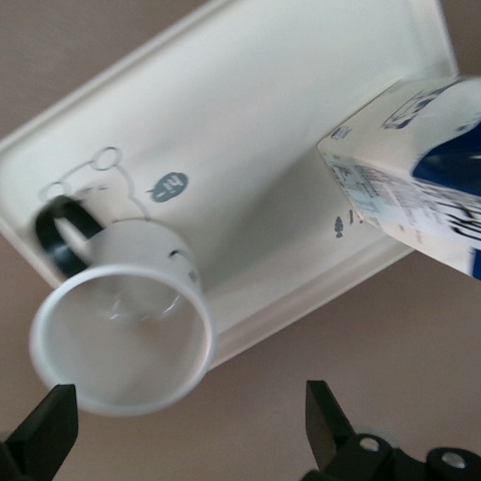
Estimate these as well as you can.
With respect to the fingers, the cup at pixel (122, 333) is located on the left.
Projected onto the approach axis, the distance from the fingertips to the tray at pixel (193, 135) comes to 105 mm.
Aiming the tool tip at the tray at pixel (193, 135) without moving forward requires 6 mm to the left and 126 mm up.
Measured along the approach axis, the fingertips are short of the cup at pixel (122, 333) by 112 mm.
